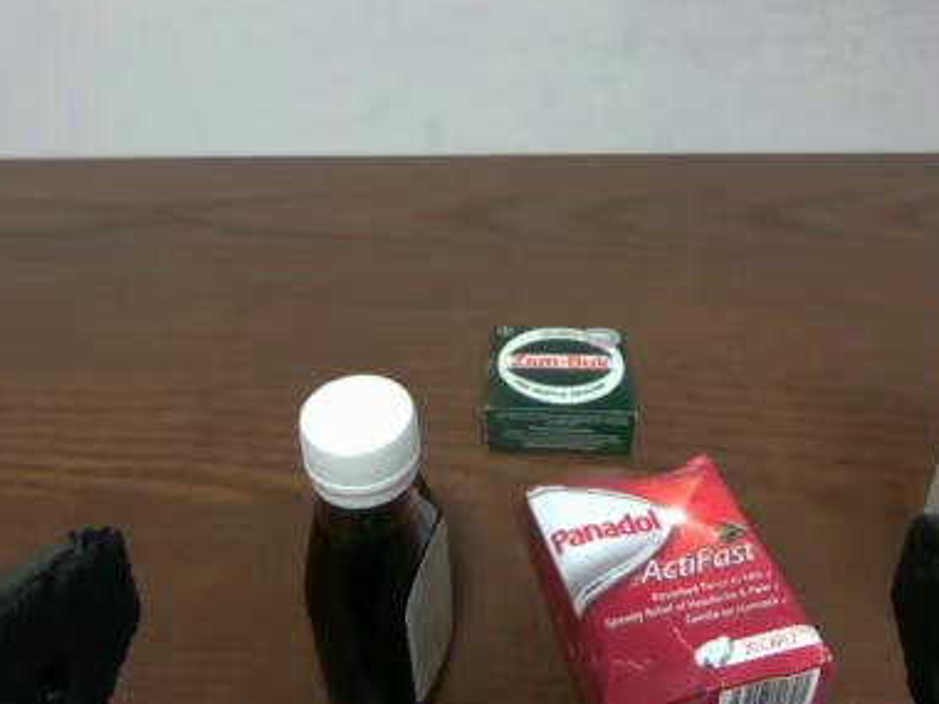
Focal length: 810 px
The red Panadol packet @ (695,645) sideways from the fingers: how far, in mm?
right by 58 millimeters

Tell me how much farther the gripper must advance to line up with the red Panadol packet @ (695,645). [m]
about 0.088 meters

